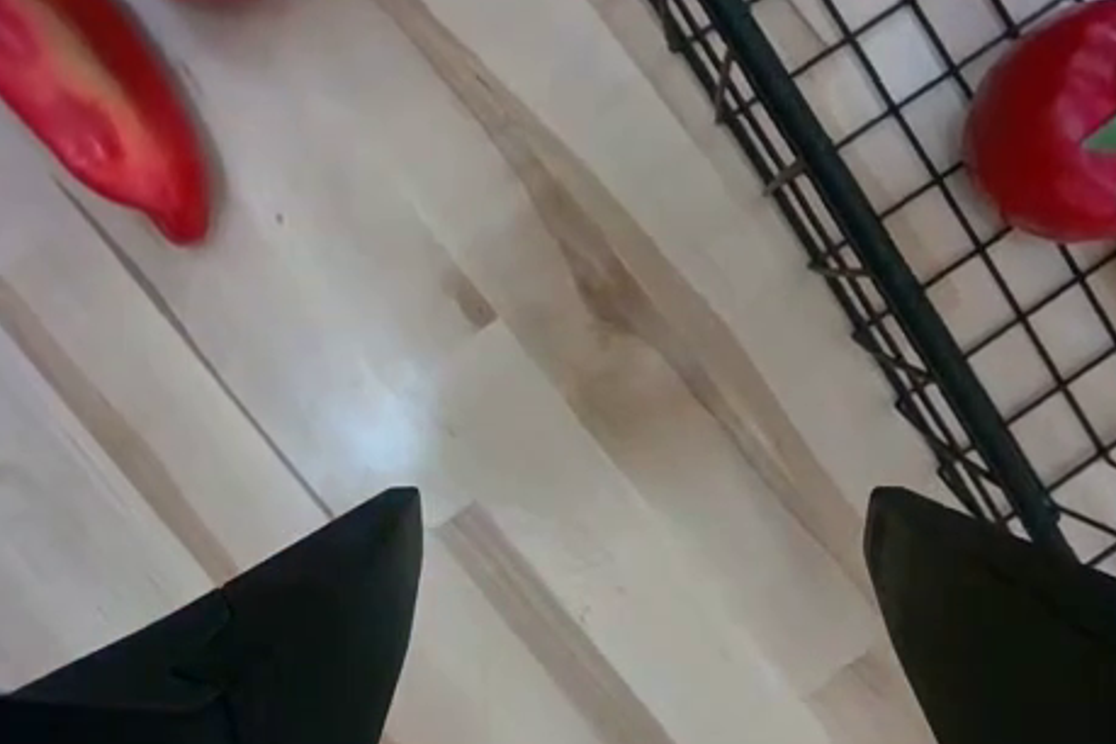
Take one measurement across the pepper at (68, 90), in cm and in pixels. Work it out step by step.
Real size ≈ 4.3 cm
Opposite edges: (28, 122), (139, 36)
Size in the image = √((139 - 28)² + (122 - 36)²) = 140 px
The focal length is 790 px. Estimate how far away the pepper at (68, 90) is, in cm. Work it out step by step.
Distance from the camera = focal length · real size / size in the image = 790 · 4.3 / 140 = 24.3 cm
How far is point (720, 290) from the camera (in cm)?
27.0
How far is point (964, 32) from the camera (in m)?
0.270
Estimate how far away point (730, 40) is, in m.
0.146
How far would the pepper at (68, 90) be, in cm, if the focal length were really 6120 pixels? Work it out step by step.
Distance from the camera = focal length · real size / size in the image = 6120 · 4.3 / 140 = 188.0 cm
